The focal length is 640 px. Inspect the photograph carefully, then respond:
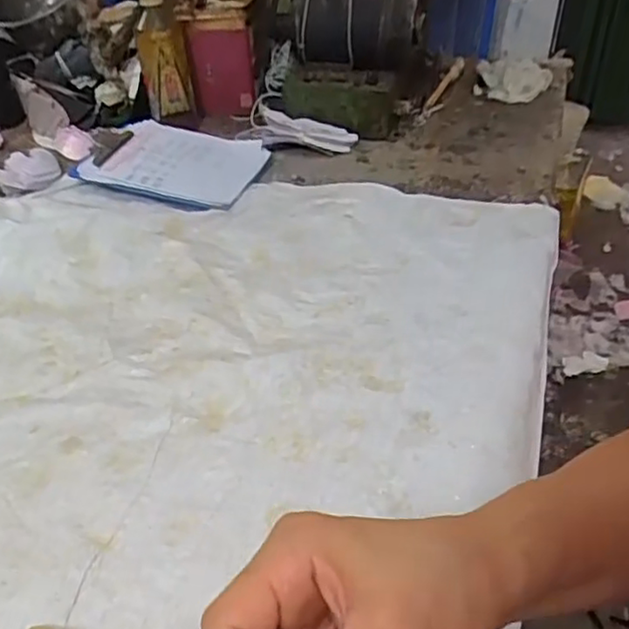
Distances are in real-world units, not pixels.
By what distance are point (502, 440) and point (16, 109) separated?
0.921 meters

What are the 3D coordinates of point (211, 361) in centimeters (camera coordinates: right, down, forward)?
(-9.1, 4.2, 56.1)

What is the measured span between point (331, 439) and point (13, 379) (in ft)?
0.950

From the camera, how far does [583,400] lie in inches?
57.65

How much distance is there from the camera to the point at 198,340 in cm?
58.9

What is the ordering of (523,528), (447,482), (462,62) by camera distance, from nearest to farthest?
(523,528), (447,482), (462,62)

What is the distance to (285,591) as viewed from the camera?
209 millimetres

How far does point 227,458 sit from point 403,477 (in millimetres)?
134

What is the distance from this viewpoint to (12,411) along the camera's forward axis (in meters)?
0.527

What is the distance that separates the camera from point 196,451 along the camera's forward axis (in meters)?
0.492

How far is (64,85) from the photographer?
1004 millimetres

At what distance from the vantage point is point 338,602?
20.6 cm

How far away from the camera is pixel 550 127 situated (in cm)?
91.2

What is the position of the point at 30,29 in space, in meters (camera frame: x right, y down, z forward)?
(-0.430, -0.427, 1.001)

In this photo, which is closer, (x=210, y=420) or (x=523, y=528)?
(x=523, y=528)

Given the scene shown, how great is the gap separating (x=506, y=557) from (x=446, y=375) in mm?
318

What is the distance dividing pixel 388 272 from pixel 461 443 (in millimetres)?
240

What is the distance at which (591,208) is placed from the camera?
2.140 meters

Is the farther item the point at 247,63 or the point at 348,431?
the point at 247,63

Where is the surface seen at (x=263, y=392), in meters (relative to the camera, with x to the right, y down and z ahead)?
(-0.043, 0.066, 0.534)

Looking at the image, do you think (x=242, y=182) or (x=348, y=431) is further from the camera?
(x=242, y=182)

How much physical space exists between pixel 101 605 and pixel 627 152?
97.07 inches

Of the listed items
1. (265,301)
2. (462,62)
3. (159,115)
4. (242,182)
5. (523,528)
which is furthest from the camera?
(462,62)
